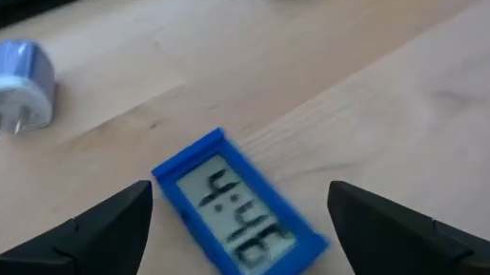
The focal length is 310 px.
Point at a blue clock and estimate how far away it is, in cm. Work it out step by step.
Pixel: (239, 212)
Endpoints: (198, 244), (273, 190)
Size in the image = sqrt((273 - 198)**2 + (244 - 190)**2) = 92 px
Real size ~ 3.3 cm
Distance = focal length * real size / size in the image = 310 * 3.3 / 92 = 11.1 cm
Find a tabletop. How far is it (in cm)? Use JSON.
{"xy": [398, 88], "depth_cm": 15.8}
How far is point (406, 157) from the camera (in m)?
0.135
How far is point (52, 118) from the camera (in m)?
0.158
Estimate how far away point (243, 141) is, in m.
0.144
